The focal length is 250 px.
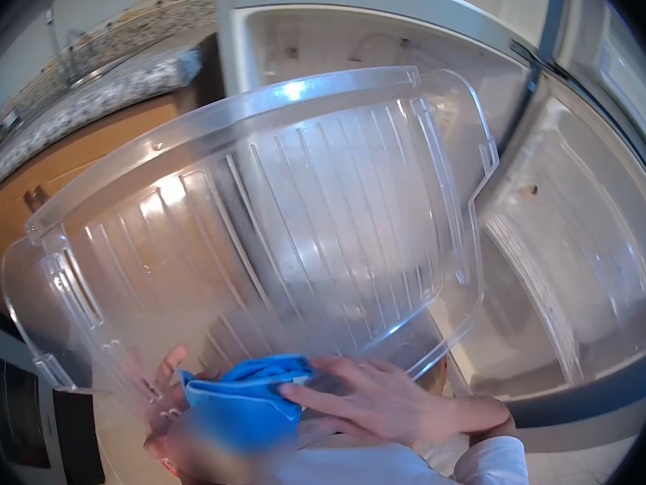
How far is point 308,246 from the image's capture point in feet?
4.12

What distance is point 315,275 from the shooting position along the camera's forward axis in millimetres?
1338

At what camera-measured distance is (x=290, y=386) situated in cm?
18.5

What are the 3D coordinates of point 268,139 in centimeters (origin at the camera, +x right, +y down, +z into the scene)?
(-24.2, -45.9, 101.6)

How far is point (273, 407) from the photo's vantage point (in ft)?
0.66

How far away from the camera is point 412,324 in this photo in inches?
12.42

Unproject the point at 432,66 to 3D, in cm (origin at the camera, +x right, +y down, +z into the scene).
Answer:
(30.8, -48.0, 50.4)

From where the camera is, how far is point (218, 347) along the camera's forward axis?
1.552 ft

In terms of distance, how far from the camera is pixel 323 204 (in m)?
1.06

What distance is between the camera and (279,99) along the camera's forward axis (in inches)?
6.57

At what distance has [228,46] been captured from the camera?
223 millimetres

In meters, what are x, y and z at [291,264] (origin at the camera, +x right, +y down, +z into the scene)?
(-0.180, 0.126, 1.393)
